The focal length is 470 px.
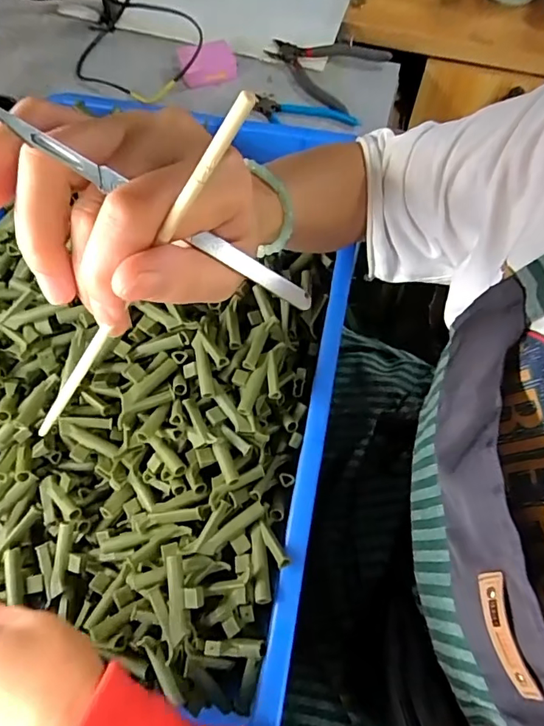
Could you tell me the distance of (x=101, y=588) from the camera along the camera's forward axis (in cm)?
35.6

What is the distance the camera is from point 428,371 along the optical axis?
620 millimetres

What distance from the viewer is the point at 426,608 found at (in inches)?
12.91

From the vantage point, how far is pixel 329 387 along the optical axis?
39.6cm

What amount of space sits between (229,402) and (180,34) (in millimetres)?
640

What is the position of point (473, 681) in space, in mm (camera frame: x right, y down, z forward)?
(121, 190, 281)

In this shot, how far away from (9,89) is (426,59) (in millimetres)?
644

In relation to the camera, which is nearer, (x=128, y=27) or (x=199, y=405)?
(x=199, y=405)

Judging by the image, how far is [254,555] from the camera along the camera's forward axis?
339 mm

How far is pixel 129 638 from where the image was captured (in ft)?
1.105

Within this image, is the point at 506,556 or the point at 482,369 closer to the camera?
the point at 506,556

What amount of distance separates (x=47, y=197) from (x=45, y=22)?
2.771 ft

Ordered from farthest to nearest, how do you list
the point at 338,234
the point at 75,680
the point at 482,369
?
1. the point at 338,234
2. the point at 482,369
3. the point at 75,680

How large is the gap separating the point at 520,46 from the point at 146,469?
0.813 meters

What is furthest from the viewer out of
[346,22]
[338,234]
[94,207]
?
[346,22]

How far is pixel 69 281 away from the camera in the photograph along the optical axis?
0.181m

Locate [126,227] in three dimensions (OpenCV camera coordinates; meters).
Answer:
(-0.046, -0.044, 0.154)

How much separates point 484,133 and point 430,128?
0.182 feet

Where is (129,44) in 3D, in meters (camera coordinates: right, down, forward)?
(-0.220, -0.495, 0.740)

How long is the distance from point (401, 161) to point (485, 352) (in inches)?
6.33

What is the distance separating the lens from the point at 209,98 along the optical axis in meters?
0.689

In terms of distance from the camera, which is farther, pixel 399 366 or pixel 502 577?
pixel 399 366

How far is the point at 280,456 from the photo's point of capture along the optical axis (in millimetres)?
385
